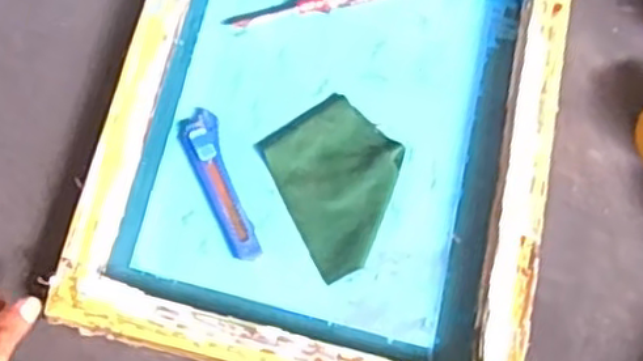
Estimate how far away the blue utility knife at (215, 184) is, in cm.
69.1
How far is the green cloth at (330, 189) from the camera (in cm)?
69.7
